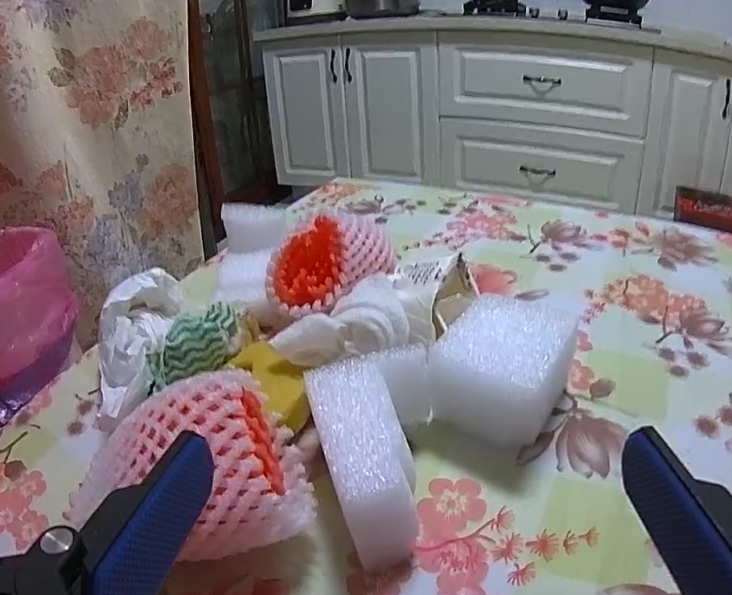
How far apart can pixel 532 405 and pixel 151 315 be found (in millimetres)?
247

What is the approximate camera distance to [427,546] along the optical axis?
206 mm

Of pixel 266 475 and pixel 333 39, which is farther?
pixel 333 39

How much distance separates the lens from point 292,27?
176.4 cm

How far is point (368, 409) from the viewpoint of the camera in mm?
217

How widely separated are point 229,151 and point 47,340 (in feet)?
6.520

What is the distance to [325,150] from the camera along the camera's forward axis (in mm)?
2004

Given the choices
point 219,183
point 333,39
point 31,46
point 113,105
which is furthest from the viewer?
point 219,183

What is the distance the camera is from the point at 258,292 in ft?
1.186

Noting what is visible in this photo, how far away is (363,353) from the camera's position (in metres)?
0.271

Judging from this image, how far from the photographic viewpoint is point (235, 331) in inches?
12.35

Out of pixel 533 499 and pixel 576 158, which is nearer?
pixel 533 499

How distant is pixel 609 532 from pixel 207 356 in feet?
0.751

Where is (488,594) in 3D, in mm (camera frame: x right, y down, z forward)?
(49, 128, 181)

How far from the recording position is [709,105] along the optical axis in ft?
4.047

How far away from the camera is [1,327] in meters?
0.291

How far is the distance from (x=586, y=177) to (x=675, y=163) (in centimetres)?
32.5

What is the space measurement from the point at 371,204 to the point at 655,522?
493 millimetres

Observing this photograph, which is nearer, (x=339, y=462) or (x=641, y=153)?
(x=339, y=462)

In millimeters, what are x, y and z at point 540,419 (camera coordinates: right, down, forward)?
(87, 62, 235)

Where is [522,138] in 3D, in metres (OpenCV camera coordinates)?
(0.538, -0.556, 1.610)

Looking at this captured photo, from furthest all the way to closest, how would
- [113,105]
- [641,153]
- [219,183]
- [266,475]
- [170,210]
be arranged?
[219,183]
[641,153]
[170,210]
[113,105]
[266,475]

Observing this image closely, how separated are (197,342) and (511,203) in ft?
1.281
